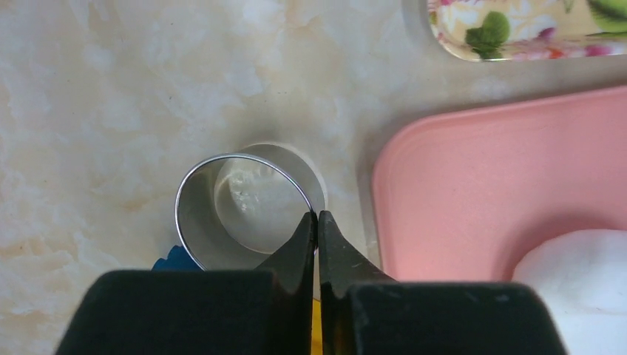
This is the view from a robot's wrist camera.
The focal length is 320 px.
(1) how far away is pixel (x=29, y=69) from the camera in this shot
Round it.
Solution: 18 centimeters.
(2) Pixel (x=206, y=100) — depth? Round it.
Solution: 17 centimeters.
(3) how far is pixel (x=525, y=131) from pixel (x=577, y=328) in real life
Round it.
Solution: 11 centimeters.
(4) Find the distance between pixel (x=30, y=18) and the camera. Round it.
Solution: 17 centimeters.
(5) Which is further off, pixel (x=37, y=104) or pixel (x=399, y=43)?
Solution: Pixel (x=37, y=104).
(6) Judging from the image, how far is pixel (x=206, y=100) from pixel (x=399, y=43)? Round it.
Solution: 11 centimeters.
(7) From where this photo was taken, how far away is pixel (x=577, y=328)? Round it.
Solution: 17 centimeters.
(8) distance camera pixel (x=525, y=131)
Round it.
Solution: 16 centimeters.
